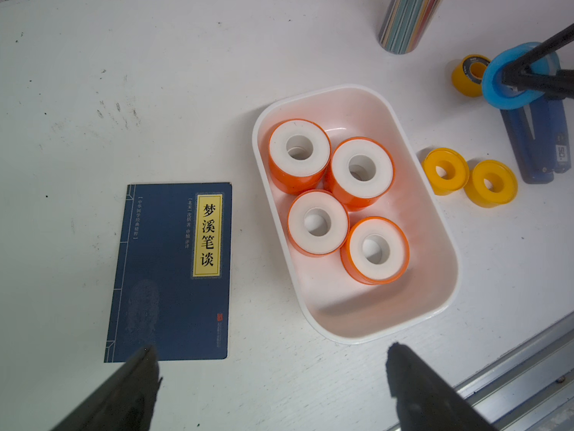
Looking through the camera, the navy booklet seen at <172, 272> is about 28.5 cm away.
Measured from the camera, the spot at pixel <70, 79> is 35.7 cm away.
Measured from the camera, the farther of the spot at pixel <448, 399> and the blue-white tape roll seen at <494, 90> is the blue-white tape roll seen at <494, 90>.
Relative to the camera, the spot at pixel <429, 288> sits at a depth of 27.5 cm.
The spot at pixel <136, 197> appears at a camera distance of 30.7 cm.
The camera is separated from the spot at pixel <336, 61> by 38.6 cm.
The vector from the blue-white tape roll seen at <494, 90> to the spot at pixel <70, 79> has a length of 53.9 cm.
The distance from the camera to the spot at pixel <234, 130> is 34.7 cm.
